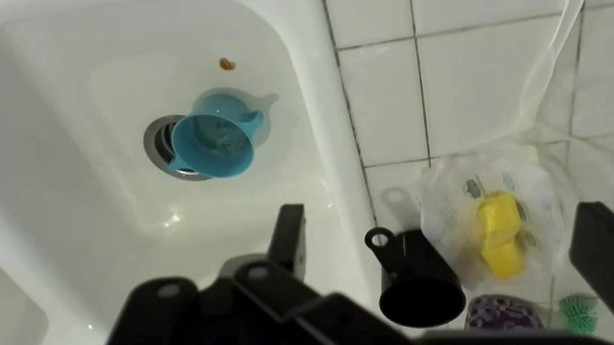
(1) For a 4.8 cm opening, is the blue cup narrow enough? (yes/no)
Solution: no
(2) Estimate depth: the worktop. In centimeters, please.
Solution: 36.5
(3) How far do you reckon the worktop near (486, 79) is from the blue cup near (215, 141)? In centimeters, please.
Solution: 35.6
